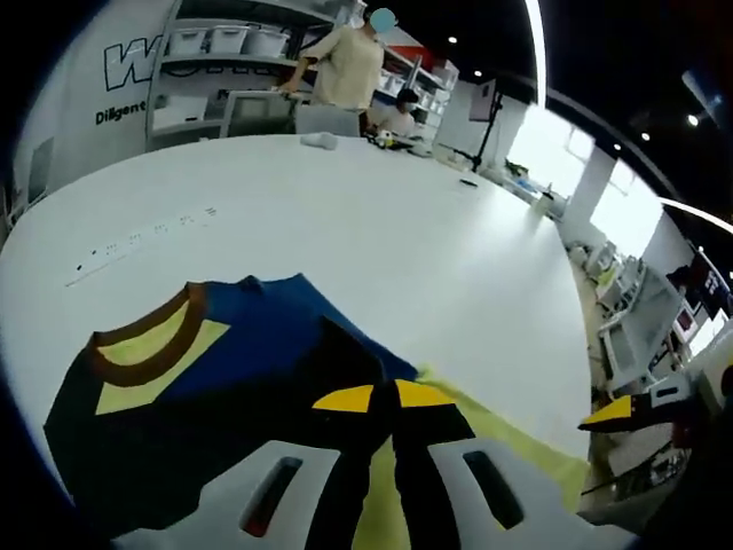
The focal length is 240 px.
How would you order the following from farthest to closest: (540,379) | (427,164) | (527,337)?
(427,164), (527,337), (540,379)

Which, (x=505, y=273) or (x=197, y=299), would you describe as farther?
(x=505, y=273)

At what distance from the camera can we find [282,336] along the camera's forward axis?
20.3 centimetres

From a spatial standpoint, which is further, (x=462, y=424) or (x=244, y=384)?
(x=244, y=384)

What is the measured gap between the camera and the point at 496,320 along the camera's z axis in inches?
11.93

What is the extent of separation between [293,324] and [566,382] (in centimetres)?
35.1

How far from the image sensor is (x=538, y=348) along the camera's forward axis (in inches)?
10.67

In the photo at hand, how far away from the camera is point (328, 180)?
0.608 metres

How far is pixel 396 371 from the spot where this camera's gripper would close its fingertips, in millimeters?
89

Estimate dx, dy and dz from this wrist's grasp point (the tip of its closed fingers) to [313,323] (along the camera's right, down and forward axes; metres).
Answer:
(-0.052, -0.005, 0.096)

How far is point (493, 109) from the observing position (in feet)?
4.117

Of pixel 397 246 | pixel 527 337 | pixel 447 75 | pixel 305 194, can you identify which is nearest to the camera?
pixel 527 337

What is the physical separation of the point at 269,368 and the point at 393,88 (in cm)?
346.8

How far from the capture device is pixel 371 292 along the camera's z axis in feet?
0.967

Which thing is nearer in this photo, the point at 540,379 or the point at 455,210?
the point at 540,379

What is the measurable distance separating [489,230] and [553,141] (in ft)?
18.258

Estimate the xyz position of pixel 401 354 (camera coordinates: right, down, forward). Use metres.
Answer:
(0.029, 0.079, 0.231)

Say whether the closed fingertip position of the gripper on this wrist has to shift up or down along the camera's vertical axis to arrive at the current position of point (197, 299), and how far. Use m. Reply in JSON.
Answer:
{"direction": "up", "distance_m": 0.024}

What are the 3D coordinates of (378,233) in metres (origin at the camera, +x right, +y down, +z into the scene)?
(0.011, -0.073, 0.421)

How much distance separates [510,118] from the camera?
158.06 inches

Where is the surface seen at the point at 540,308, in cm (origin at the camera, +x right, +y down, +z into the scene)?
(29.4, 5.9, 34.9)

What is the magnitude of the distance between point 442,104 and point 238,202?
478.9 centimetres

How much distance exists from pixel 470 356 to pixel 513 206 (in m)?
0.993

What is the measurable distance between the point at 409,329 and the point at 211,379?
20.5cm

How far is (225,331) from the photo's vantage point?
19.2 cm

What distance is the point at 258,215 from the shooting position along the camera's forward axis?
388 mm

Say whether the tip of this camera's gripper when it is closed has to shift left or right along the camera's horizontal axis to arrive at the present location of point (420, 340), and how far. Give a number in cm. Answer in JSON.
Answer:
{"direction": "right", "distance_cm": 5.5}
